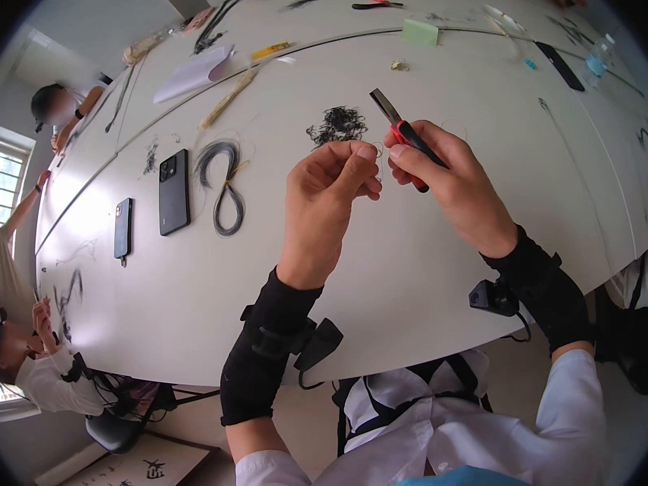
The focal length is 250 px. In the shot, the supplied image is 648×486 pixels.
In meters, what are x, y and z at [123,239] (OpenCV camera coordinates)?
(-0.439, -0.015, 0.412)

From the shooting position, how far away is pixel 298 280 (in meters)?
0.206

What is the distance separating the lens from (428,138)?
0.650 ft

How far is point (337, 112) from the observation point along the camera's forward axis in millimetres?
359

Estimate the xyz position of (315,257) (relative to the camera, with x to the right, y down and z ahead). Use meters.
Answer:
(-0.007, 0.011, 0.200)

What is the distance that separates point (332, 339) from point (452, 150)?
215mm

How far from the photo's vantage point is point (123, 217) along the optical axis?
42.1 cm

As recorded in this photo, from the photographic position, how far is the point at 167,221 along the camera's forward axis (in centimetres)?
38.6

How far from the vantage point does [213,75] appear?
0.409 m

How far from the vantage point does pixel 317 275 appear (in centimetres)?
21.4

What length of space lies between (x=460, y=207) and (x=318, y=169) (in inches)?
5.01

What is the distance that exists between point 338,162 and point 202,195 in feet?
0.900

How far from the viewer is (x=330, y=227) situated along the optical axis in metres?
0.195

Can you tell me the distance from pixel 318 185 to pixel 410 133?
0.093m

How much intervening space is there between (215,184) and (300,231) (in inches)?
10.43

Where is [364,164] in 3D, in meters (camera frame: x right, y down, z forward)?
(0.034, -0.067, 0.203)

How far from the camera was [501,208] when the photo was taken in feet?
0.555
